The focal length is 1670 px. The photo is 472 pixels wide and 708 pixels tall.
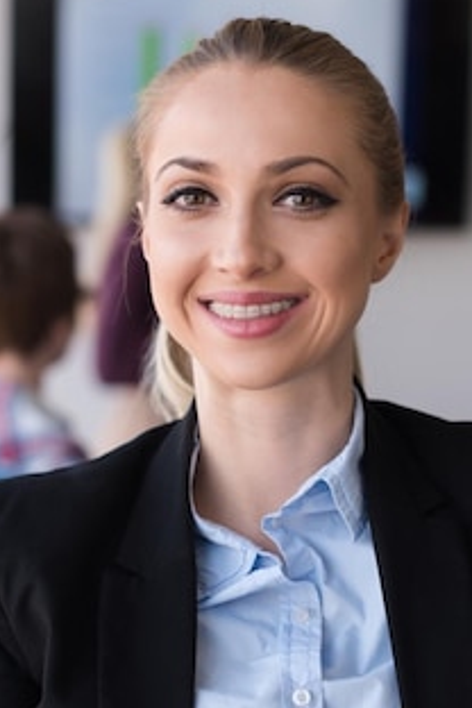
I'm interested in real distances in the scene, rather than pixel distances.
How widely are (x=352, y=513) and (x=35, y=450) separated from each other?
5.93 ft

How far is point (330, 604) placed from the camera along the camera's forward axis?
44.1 inches

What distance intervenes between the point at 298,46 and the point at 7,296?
1.91m

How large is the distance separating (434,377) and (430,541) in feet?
12.9

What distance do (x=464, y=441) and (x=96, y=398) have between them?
12.3 feet

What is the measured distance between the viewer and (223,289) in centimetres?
113

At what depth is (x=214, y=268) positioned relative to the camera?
113 centimetres

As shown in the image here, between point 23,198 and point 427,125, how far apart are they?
121 cm

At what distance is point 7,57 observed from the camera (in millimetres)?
4798

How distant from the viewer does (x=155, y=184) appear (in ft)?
3.82

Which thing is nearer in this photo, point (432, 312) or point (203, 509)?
point (203, 509)

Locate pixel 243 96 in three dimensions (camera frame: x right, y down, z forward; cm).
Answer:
(1, -17, 113)

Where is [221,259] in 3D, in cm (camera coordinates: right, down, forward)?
(-1, -6, 112)

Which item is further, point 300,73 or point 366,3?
point 366,3

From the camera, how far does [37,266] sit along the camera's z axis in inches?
119

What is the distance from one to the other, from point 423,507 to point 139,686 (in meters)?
0.23

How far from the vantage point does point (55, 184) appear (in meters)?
4.84

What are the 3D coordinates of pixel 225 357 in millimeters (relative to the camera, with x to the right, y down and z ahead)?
(-7, 2, 1136)

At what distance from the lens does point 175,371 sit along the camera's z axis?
1.33 metres

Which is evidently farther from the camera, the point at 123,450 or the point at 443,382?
the point at 443,382

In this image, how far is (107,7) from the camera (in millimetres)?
4836
